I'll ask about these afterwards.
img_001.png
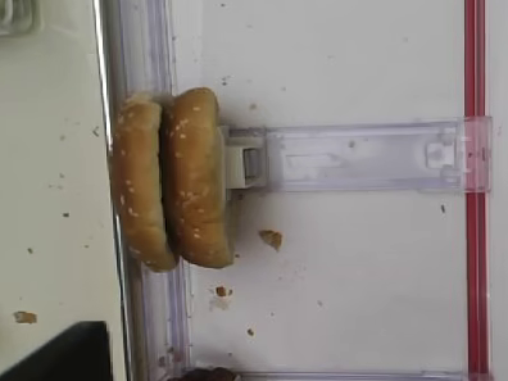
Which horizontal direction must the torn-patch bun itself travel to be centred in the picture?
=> right
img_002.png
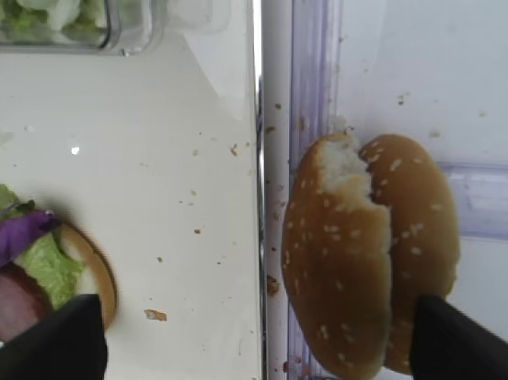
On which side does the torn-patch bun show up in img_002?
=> right
